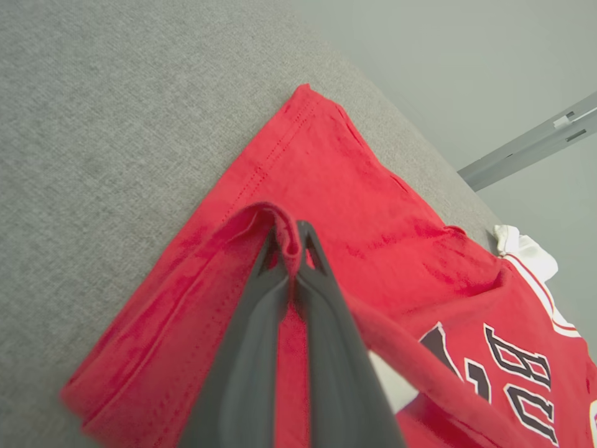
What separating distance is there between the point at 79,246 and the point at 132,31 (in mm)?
126

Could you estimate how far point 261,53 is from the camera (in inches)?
8.59

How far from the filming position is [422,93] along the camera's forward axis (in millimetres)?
635

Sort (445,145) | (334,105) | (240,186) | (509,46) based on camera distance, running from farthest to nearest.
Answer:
(445,145) > (509,46) > (334,105) > (240,186)

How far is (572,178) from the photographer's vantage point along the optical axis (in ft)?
2.151

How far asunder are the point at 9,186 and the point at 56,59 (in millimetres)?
67

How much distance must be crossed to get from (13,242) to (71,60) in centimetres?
8.9

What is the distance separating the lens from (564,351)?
28.1cm

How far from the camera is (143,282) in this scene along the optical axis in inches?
4.34

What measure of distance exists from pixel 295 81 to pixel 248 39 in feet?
0.152

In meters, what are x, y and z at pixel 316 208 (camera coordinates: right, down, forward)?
(0.010, -0.009, 0.175)

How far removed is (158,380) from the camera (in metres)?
0.100

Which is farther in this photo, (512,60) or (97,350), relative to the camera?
(512,60)

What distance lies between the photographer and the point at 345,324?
71 millimetres

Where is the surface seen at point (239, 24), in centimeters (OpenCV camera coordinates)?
(-4.4, -15.1, 22.1)

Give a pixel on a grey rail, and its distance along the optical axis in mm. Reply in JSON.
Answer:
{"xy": [567, 119], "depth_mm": 585}

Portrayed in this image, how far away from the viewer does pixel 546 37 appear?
0.511m

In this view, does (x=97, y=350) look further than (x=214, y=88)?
No
